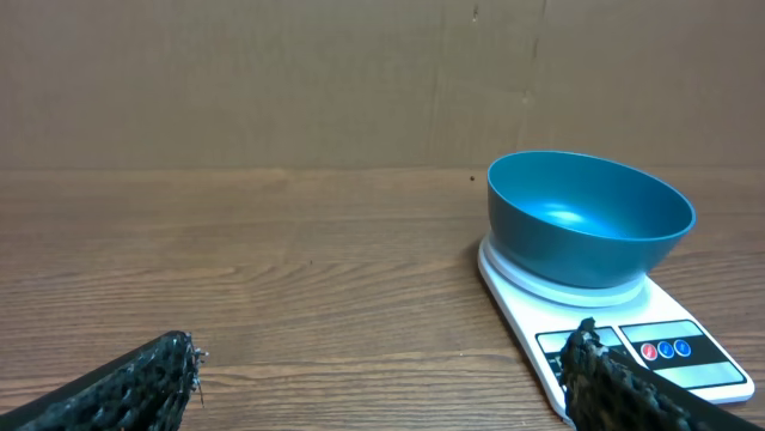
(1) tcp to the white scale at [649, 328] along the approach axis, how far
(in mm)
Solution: 168
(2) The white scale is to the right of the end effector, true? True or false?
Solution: True.
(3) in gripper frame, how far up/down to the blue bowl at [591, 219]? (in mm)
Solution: 110 down
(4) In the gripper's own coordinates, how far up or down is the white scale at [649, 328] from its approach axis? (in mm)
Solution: 145 down
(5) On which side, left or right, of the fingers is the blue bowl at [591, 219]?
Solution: right
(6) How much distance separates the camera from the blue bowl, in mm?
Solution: 406
